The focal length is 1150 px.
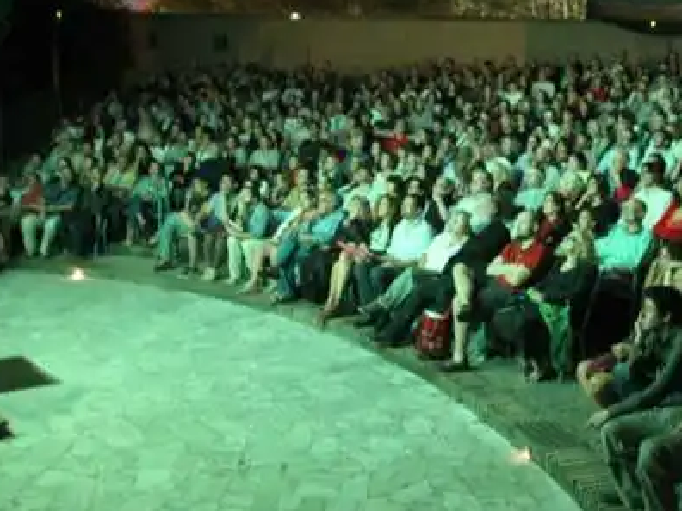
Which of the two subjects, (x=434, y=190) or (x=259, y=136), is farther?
(x=259, y=136)

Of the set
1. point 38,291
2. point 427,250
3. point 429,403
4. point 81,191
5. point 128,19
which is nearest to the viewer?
point 429,403

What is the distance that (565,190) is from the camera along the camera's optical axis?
924cm

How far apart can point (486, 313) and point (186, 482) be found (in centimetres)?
259

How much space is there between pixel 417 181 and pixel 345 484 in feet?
13.5

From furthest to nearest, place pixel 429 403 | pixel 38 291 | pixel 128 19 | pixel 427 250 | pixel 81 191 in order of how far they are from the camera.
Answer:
pixel 128 19 > pixel 81 191 > pixel 38 291 > pixel 427 250 > pixel 429 403

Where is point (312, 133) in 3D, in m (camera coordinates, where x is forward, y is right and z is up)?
(14.63, -0.36, 1.55)

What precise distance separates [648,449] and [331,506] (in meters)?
1.69

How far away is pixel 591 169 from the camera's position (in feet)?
34.5

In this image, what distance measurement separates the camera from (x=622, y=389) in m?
5.93

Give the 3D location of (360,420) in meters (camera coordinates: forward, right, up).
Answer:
(6.89, 0.12, -0.97)

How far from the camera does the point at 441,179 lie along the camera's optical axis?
32.2ft

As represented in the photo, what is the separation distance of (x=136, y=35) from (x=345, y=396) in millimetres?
16641

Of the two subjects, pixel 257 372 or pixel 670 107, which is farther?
pixel 670 107

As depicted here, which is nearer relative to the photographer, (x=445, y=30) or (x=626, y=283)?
(x=626, y=283)

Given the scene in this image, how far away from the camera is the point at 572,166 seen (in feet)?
32.3

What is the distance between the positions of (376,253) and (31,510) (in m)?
4.37

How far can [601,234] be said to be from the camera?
28.3 ft

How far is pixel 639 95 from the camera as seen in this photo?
43.6 ft

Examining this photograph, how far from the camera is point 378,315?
347 inches

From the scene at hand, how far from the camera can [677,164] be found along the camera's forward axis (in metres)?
9.77

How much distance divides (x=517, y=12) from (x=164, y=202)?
22.5 m

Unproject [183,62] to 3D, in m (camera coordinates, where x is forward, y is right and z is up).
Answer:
(22.98, -3.10, 3.82)
